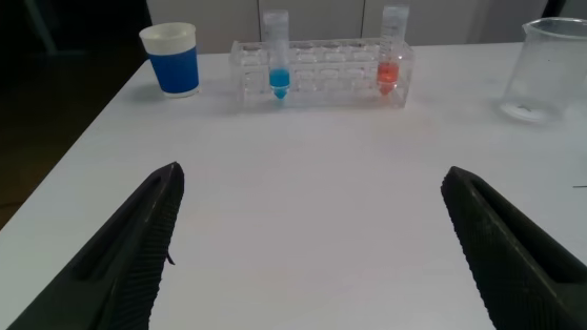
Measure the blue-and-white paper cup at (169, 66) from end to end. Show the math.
True span ≈ 10.5 cm
Edges: (167, 24), (171, 96)
Span in pixels = sqrt((171 - 167)^2 + (96 - 24)^2) = 72 px
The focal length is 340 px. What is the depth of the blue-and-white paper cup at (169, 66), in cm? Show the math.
Depth = focal length * true span / span in pixels = 340 * 10.5 / 72 = 49.6 cm
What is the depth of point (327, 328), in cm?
23.5
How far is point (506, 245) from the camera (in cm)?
7.9
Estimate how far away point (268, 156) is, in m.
0.395
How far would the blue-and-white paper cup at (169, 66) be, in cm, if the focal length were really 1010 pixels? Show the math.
Depth = focal length * true span / span in pixels = 1010 * 10.5 / 72 = 147.3 cm
